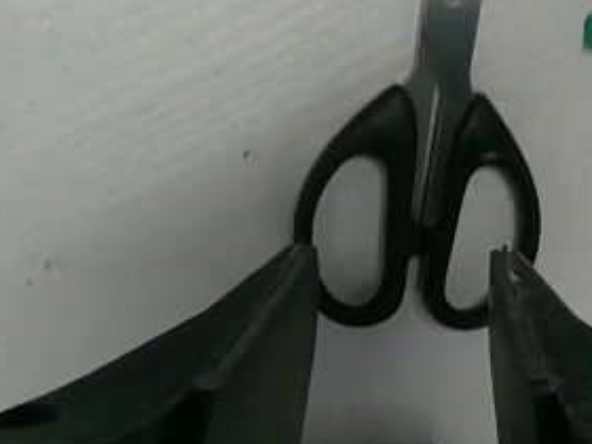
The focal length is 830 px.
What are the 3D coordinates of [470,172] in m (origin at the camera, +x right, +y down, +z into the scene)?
(0.045, -0.013, 0.209)

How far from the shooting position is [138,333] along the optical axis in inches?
8.61

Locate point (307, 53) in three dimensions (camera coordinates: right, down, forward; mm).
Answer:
(3, -41, 202)

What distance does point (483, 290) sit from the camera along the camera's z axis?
224mm

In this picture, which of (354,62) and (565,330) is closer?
(565,330)

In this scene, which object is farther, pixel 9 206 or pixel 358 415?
pixel 358 415

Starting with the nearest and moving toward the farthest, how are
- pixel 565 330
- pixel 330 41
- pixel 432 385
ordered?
pixel 565 330 < pixel 330 41 < pixel 432 385

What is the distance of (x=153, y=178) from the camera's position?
0.21 metres

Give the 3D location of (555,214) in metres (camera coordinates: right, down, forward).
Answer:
(0.070, -0.002, 0.219)

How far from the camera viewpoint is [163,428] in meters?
0.08

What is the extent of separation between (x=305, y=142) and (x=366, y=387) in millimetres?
70

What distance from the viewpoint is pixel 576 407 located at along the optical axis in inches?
2.99

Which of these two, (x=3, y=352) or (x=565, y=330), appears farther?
(x=3, y=352)

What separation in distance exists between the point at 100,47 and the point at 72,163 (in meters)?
0.03

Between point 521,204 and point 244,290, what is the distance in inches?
4.45

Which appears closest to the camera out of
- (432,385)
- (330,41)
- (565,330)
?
(565,330)

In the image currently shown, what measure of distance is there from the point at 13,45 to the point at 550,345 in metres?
0.15

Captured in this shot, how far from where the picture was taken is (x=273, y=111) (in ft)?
0.67

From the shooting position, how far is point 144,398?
0.09 meters

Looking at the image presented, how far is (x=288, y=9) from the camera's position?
199 millimetres

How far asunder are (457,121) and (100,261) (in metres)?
0.09

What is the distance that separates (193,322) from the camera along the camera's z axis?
110 mm

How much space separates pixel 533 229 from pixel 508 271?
9.4cm
